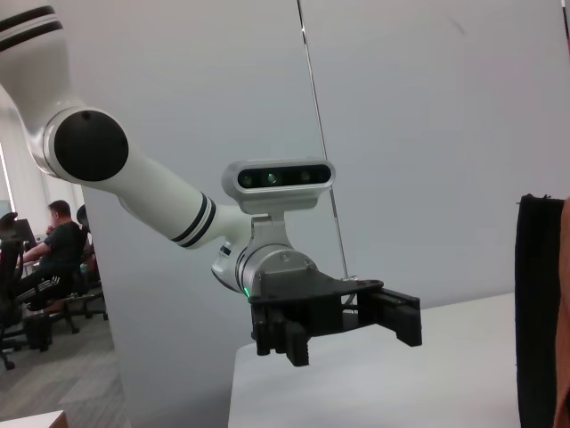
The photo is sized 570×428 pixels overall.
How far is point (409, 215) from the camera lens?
877 mm

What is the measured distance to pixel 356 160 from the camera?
864 mm

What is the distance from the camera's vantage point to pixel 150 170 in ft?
1.559

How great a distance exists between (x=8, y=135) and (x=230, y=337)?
4.581m

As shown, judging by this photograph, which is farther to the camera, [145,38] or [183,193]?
[145,38]

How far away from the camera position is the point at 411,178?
87.2 cm

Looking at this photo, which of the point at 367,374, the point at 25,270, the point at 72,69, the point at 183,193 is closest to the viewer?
the point at 183,193

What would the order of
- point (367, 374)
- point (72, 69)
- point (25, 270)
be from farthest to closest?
point (25, 270) > point (72, 69) > point (367, 374)

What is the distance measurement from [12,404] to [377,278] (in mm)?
2587

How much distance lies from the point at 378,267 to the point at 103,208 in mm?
448

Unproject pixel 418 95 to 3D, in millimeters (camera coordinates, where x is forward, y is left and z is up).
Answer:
(861, -202, 190)

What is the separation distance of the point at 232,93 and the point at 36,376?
2926 millimetres

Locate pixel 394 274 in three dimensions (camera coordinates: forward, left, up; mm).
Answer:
(884, -170, -96)

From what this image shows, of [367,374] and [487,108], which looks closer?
[367,374]

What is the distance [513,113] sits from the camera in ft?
2.861

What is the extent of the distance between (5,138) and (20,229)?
2.864ft

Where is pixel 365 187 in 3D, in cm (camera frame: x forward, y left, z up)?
(86.9, -12.0, 4.5)

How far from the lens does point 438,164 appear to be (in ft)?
2.864

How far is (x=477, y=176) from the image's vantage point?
87.8 centimetres

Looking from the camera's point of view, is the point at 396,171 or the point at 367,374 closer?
the point at 367,374

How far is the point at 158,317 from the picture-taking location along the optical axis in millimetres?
873

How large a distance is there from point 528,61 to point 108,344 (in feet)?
10.925

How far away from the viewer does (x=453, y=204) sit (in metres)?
0.880
